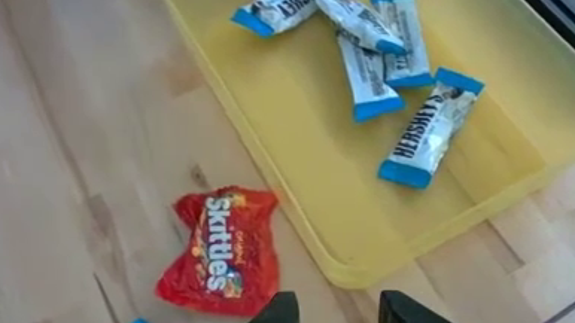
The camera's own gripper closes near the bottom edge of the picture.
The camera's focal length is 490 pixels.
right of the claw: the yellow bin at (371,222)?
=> yes
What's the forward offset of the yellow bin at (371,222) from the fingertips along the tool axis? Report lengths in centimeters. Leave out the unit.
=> 19.1
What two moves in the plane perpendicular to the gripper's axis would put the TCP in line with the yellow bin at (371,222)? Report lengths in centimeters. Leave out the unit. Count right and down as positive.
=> [3.1, 4.4]
